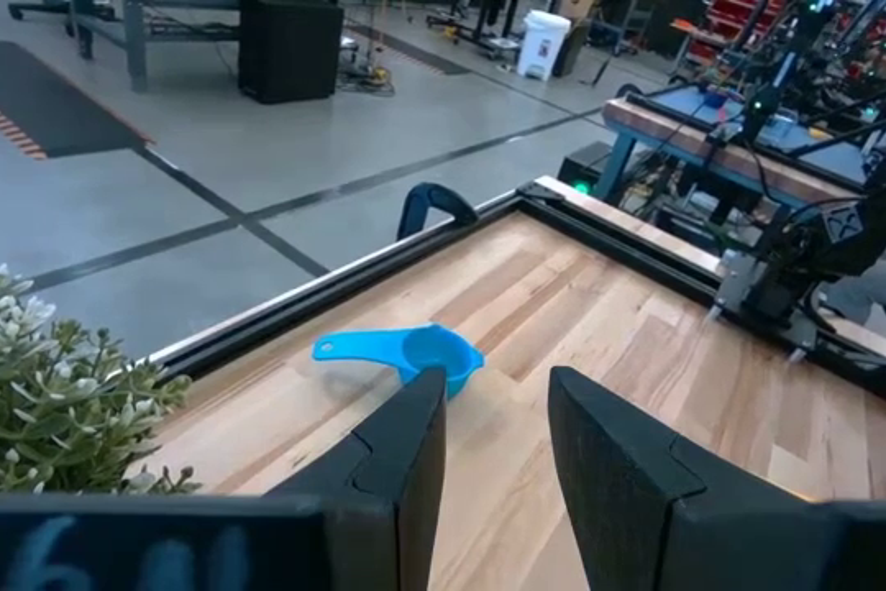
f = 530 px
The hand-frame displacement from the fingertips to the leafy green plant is 12 cm left, 2 cm down and 3 cm forward.
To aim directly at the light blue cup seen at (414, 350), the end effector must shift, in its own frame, down.
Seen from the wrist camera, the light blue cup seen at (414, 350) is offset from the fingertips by 5 cm left.
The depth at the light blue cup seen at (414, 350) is 45 cm.
